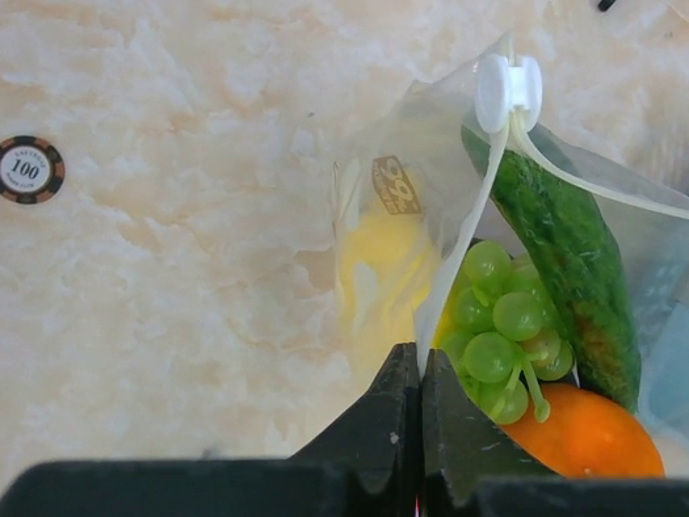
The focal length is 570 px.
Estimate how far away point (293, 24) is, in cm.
35.9
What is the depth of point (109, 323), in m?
0.334
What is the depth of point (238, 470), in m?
0.034
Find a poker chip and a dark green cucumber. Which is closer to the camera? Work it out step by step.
Poker chip: at (25, 159), depth ≈ 32.6 cm
Dark green cucumber: at (550, 211), depth ≈ 17.1 cm
Compare the depths: 17.1 < 32.6
Answer: dark green cucumber
